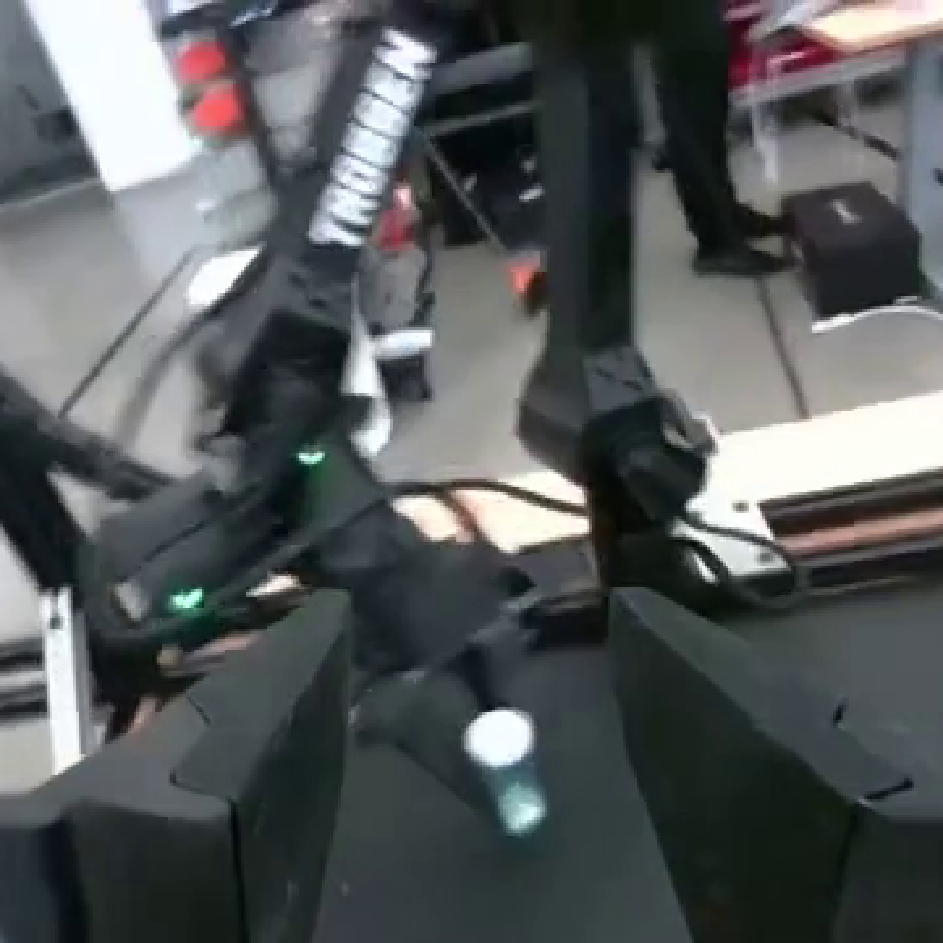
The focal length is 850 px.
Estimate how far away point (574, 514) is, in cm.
60.8
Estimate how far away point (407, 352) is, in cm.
264.6
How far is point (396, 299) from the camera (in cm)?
285.0
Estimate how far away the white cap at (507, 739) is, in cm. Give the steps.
Actual size ≈ 3.1 cm
Endpoints: (464, 739), (533, 739)
Apparent size = 533 - 464 = 69 px
Distance from the camera = focal length × actual size / apparent size = 850 × 3.1 / 69 = 38.2 cm
